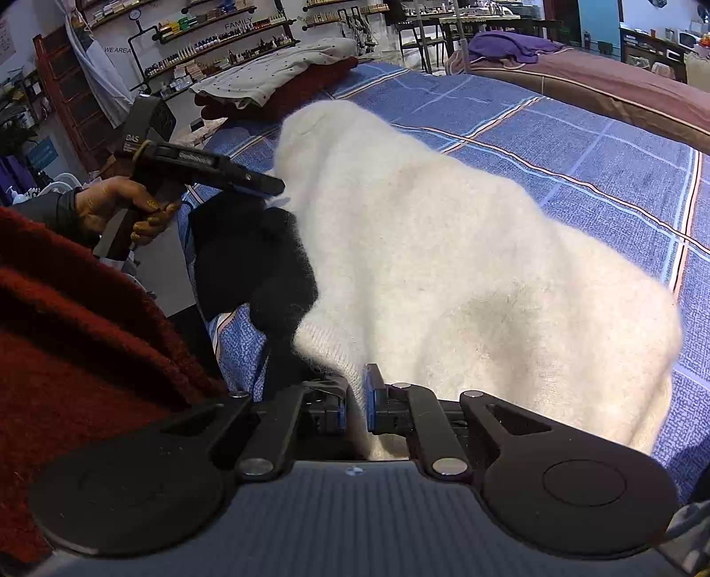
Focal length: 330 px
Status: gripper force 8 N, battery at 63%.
### Between point column 517, row 503 and the blue plaid sheet at column 577, row 146, what's the distance?
0.46 m

### Between point column 316, row 25 and the blue plaid sheet at column 577, row 146, which is at greater depth?
point column 316, row 25

### If you measured straight from point column 316, row 25 to point column 576, row 90 with a ruler, what would you get?
3.02 m

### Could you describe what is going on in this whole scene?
A gripper with two black jaws is at a fuzzy cream-colored knitted item lying on blue plaid fabric. On the left, a hand holds a black handheld device near the fuzzy item, with a rust-red fabric in the foreground. Behind them are wall shelves lined with small items, along with tables and chairs.

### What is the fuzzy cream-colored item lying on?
It is lying on a blue plaid fabric with white and orange-brown stripes.

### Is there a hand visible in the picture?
Yes, on the left.

### Using depth, how far is point column 336, row 417 from point column 366, row 35?
4.03 m

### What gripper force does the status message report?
8 N

